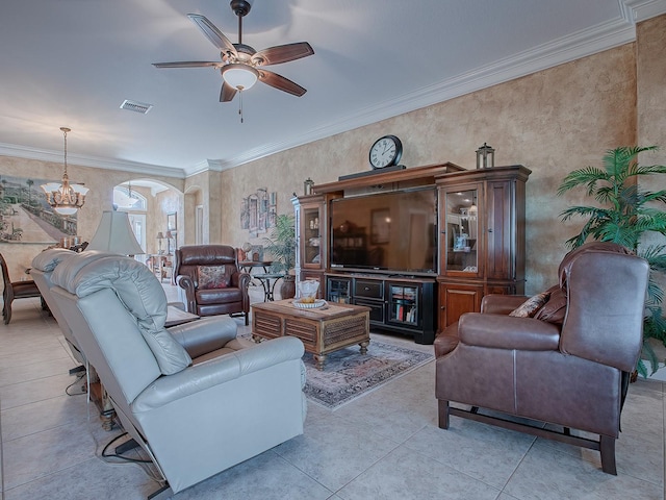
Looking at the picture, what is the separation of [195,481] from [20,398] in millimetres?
1930

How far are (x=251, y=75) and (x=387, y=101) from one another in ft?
8.08

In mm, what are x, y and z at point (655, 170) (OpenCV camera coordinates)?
(2389, -590, 2648)

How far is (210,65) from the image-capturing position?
9.55 ft

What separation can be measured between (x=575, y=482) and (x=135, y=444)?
7.15 feet

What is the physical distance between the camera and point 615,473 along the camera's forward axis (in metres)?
1.65

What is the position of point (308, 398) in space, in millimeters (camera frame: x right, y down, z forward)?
(-172, 1041, 2506)

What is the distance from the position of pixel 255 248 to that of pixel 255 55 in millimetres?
4744

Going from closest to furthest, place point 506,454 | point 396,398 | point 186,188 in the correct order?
point 506,454 < point 396,398 < point 186,188

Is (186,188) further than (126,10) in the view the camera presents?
Yes

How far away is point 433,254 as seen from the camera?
13.3 feet

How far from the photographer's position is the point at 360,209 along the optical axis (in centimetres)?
476

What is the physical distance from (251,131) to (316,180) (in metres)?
1.43

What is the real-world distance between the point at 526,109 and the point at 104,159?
815 centimetres

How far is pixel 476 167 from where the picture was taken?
4023 mm

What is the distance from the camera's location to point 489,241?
3564 mm

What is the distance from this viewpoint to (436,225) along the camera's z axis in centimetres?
399

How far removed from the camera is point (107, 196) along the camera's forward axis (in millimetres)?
8008

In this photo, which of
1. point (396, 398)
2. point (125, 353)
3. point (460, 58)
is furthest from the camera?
point (460, 58)

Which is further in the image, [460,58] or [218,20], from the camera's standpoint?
[460,58]

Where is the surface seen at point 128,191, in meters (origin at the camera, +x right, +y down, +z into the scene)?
(-6.85, -1.97, 11.96)

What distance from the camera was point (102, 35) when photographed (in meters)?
3.28

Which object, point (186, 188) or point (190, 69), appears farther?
point (186, 188)
